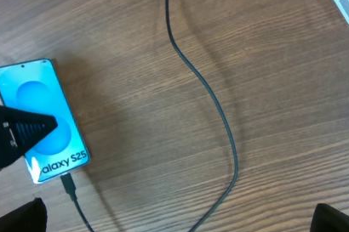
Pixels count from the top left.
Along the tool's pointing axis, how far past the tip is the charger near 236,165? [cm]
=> roughly 19.8 centimetres
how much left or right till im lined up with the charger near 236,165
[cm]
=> right 6.6 centimetres
